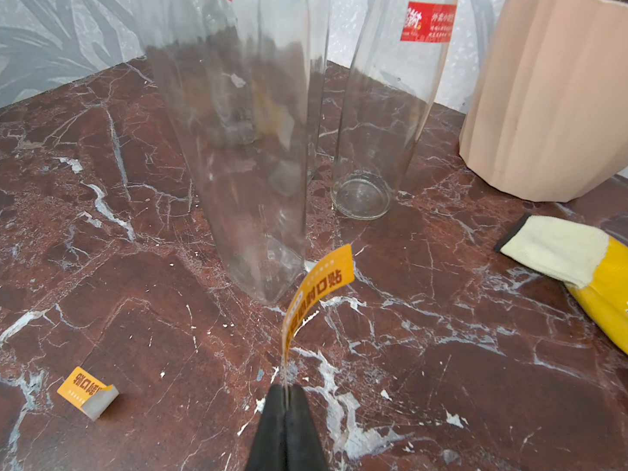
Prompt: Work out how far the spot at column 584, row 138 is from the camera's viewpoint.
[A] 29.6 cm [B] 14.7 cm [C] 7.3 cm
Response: [A]

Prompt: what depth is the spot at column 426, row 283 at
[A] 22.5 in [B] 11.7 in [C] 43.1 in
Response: [B]

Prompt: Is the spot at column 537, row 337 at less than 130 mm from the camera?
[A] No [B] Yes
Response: [A]

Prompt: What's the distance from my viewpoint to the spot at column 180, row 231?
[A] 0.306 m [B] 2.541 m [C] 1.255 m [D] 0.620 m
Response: [A]

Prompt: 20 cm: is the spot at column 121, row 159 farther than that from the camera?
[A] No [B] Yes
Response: [B]

